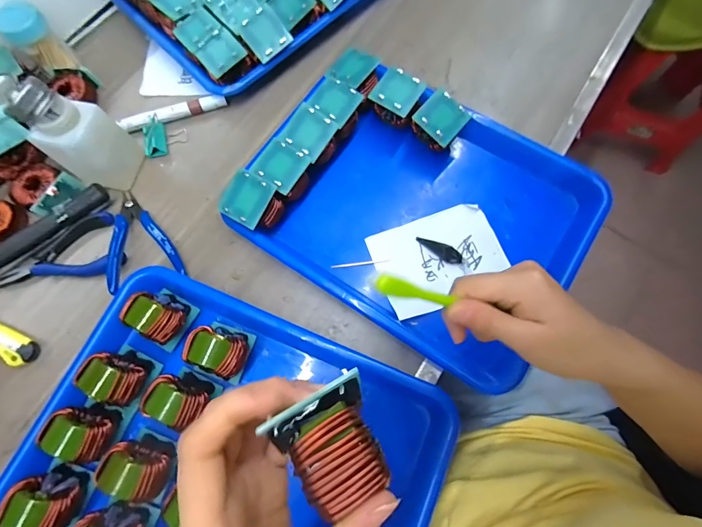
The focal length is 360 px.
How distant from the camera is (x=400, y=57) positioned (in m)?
0.45

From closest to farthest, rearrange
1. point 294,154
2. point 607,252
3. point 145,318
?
point 145,318 → point 294,154 → point 607,252

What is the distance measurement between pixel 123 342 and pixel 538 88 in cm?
54.1

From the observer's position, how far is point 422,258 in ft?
1.19

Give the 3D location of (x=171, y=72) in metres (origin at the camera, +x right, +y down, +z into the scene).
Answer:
(-0.224, -0.238, 0.450)

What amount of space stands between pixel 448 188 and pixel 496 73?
16.9cm

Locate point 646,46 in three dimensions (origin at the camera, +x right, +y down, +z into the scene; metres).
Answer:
(0.859, -0.628, 1.011)

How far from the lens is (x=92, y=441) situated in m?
0.29

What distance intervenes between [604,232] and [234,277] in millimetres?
1395

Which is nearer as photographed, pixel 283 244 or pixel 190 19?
pixel 283 244

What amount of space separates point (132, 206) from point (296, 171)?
0.19m

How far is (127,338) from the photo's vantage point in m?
0.34

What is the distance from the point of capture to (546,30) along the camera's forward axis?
1.618 feet

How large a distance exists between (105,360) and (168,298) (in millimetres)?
71

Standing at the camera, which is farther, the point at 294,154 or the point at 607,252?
the point at 607,252

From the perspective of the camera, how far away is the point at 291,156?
352mm

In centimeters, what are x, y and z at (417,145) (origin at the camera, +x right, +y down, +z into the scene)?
(7.5, -13.3, 40.0)

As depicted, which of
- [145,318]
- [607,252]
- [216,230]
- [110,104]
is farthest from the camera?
[607,252]

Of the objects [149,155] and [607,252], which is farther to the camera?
[607,252]

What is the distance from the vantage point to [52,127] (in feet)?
1.08

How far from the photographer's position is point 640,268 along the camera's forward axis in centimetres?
126.4

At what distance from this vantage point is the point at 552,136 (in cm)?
41.0

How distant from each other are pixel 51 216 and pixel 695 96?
2.42m
